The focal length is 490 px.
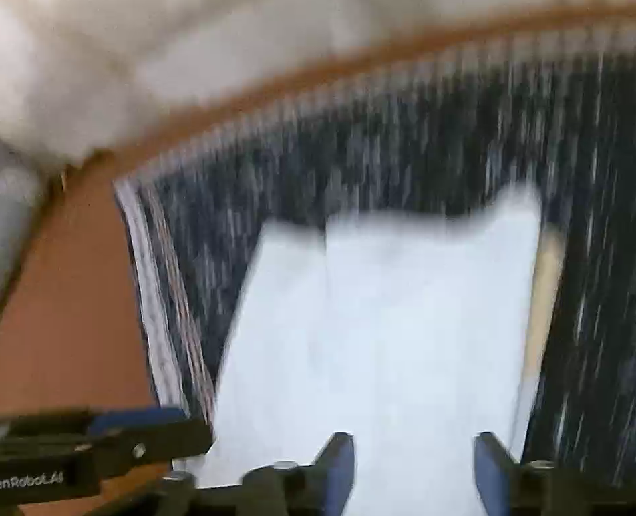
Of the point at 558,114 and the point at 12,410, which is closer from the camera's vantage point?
the point at 558,114

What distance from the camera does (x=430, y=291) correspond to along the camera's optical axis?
0.853 ft

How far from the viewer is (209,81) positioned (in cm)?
70.3

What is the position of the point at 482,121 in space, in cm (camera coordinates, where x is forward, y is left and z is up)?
(32.9, -11.1, 9.9)

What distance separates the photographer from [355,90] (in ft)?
1.51

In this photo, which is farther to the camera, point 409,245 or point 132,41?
point 132,41

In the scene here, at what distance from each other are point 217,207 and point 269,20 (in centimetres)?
26.2

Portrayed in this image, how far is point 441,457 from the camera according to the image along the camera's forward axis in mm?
200

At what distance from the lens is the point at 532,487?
0.08 metres

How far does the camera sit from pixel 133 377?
0.40m

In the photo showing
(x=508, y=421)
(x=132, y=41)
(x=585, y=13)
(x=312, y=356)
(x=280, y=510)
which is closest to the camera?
(x=280, y=510)

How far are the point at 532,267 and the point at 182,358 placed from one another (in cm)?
26.0

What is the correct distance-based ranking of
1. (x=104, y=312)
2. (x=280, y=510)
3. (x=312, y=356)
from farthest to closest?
(x=104, y=312), (x=312, y=356), (x=280, y=510)

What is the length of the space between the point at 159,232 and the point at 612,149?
437mm

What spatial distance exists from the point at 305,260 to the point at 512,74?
0.21 metres

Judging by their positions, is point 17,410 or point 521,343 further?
point 17,410

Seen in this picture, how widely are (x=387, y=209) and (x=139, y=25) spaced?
0.54 meters

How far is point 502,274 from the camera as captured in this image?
0.776 feet

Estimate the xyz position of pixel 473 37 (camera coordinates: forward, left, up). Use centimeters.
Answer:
(42.4, -13.6, 21.2)

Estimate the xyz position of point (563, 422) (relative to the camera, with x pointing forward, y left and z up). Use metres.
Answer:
(0.183, -0.102, -0.068)

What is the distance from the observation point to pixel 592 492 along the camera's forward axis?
0.233ft

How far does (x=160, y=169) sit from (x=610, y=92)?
543mm

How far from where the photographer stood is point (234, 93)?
69.4 centimetres
